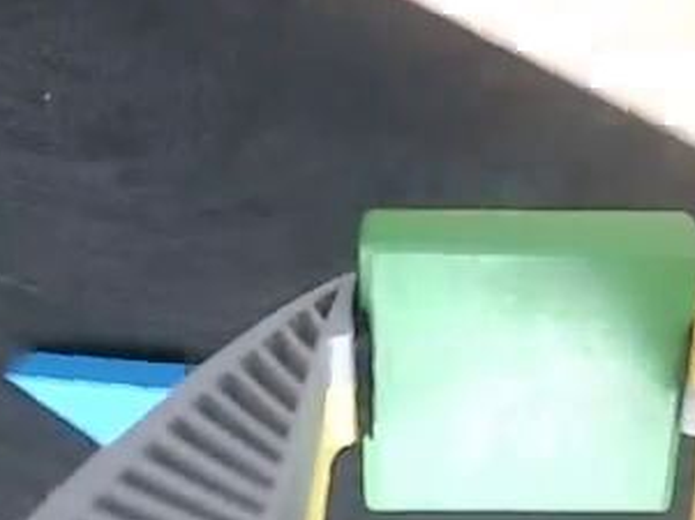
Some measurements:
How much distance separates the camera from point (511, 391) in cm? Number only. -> 12.6
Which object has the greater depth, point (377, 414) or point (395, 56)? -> point (395, 56)
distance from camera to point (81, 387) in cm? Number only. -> 22.3
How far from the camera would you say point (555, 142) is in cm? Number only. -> 19.3
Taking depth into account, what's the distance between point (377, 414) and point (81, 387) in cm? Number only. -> 11.0
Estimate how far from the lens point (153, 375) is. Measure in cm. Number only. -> 22.5
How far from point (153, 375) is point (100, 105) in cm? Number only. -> 5.9
